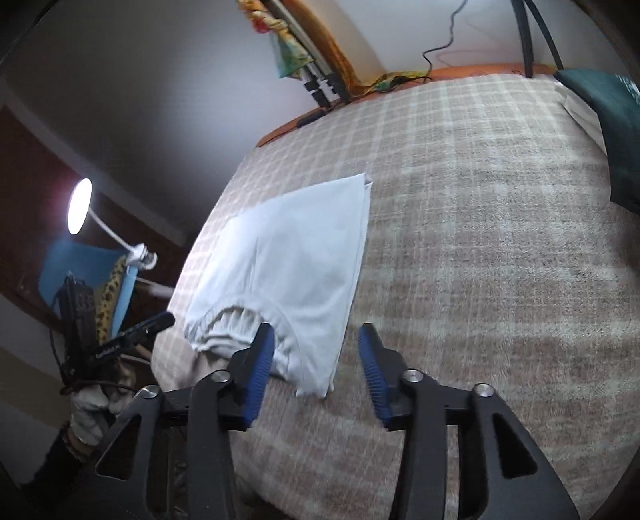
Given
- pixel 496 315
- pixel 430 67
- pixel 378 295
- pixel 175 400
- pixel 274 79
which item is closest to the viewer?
pixel 175 400

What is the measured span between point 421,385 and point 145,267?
2.465ft

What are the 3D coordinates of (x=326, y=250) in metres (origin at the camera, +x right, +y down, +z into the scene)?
(0.009, -0.014, 0.219)

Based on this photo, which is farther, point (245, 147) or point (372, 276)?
point (245, 147)

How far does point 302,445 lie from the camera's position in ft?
0.479

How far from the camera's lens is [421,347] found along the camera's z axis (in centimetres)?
13.9

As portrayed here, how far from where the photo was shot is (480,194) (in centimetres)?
16.2

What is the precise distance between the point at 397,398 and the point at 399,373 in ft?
0.037

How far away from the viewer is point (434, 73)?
30.0cm

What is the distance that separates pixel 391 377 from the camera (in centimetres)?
7.6

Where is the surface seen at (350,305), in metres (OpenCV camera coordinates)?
(0.026, 0.030, 0.185)

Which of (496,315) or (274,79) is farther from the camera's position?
(274,79)

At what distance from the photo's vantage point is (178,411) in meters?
0.057

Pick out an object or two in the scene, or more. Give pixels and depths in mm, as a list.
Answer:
- T-shirt (295, 264): 229 mm

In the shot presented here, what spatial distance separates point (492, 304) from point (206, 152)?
0.899 meters

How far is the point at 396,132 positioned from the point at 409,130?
0.018m

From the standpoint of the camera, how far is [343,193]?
24.6 centimetres

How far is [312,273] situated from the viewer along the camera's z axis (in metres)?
0.213
